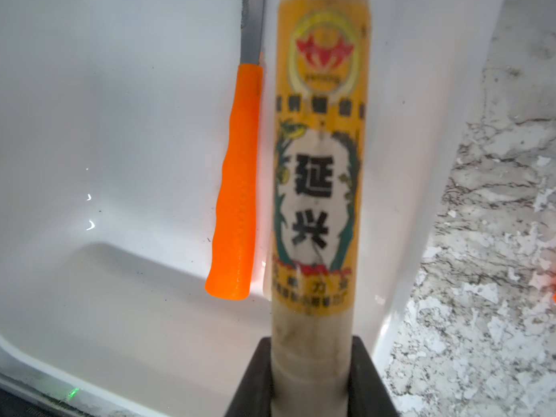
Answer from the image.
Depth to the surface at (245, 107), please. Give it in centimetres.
16.9

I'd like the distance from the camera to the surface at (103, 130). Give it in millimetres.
207

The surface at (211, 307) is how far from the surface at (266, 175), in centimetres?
10.0

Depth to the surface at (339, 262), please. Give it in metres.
0.058

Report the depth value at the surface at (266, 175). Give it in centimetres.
18.4

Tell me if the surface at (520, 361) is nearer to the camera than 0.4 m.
Yes.

